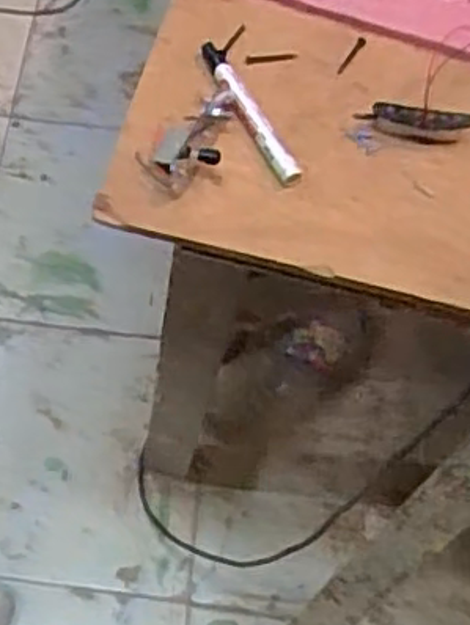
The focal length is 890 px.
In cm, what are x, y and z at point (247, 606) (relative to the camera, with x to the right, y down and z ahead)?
(1.5, 40.4, 122.5)

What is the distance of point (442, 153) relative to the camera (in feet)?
2.33

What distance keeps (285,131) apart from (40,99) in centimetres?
97.4

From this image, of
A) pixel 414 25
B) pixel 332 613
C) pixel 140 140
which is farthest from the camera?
pixel 332 613

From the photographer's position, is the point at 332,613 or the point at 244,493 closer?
the point at 332,613

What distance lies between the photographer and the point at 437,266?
0.66 m

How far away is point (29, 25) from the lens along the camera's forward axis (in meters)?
1.65

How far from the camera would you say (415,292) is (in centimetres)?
65.1

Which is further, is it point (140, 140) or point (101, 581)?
point (101, 581)

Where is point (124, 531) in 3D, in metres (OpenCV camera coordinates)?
(-0.156, 0.309, 1.241)

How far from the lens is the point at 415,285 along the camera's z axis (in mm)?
651

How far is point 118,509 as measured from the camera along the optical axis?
125.9cm

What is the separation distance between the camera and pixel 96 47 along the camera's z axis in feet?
5.37

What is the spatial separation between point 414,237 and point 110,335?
0.78 meters

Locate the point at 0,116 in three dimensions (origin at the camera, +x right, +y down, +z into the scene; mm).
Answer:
(-416, -347, 1551)

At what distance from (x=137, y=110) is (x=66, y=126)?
87.0 centimetres

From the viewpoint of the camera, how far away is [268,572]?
48.65 inches

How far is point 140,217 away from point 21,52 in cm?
110.0

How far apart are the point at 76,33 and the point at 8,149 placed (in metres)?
0.29

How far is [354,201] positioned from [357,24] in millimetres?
180

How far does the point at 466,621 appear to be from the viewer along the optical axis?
1271 millimetres

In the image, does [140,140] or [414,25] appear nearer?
[140,140]

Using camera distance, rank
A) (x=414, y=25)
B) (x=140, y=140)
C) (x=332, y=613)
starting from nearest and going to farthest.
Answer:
(x=140, y=140), (x=414, y=25), (x=332, y=613)
